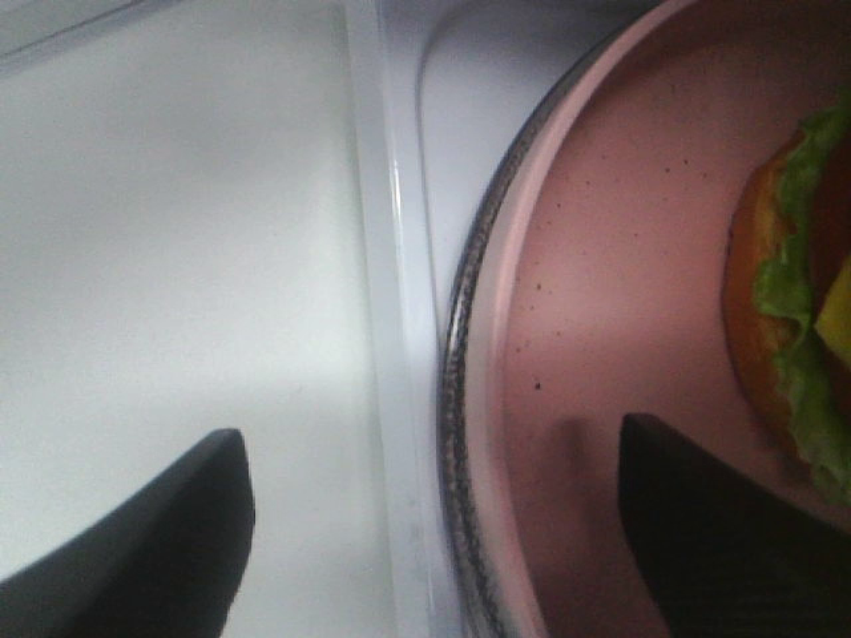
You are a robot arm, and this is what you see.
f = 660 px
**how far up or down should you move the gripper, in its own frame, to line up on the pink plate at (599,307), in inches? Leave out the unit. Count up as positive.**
+0.4

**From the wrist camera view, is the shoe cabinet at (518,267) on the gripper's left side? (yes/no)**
no shoe cabinet in view

